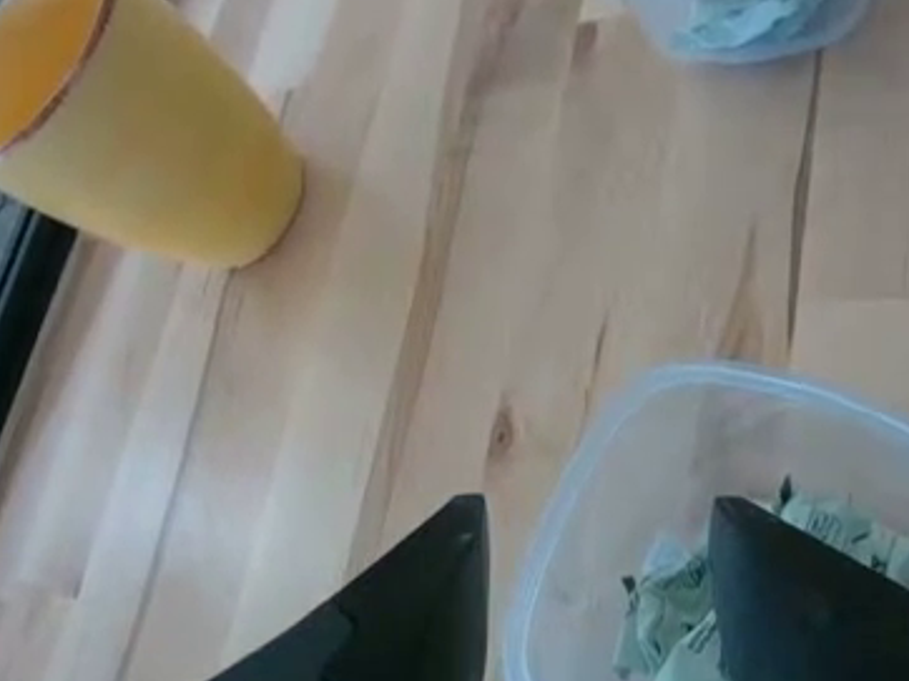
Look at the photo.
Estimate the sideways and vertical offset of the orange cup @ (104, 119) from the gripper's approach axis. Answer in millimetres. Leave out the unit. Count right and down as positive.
[-142, -49]

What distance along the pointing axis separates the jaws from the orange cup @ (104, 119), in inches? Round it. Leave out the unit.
7

